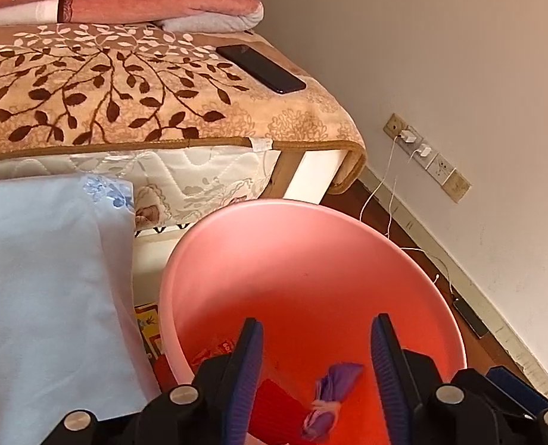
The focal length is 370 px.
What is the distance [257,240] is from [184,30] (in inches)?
18.76

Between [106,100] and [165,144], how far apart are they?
0.090m

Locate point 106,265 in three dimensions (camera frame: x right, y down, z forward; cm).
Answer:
(-11.4, 2.8, 23.1)

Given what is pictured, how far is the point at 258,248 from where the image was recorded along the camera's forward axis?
1.028 ft

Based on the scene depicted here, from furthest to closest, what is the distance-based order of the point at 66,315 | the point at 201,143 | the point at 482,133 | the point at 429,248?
the point at 429,248
the point at 482,133
the point at 201,143
the point at 66,315

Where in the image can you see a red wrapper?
(277, 414)

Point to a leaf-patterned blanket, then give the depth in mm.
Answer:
(77, 96), 349 mm

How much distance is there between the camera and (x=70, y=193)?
0.822ft

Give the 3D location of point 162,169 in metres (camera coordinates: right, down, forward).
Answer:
(-0.144, -0.068, 0.455)

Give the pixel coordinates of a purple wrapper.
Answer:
(333,400)

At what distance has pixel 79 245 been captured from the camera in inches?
8.95

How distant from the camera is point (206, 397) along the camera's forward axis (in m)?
0.081

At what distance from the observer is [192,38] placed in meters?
0.567

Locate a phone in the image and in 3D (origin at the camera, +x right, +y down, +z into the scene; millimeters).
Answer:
(262, 69), at (-22, -238, 539)

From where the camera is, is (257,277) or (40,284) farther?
(257,277)

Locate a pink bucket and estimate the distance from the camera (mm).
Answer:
(315, 269), 343 mm

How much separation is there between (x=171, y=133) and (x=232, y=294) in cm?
20.2

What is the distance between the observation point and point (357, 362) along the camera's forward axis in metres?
0.334

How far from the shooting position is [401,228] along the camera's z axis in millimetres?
1340

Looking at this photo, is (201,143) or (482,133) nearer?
(201,143)

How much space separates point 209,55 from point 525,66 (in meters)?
1.019

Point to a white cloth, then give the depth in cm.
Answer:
(6, 269), 19.7 cm

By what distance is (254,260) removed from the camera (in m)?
0.321
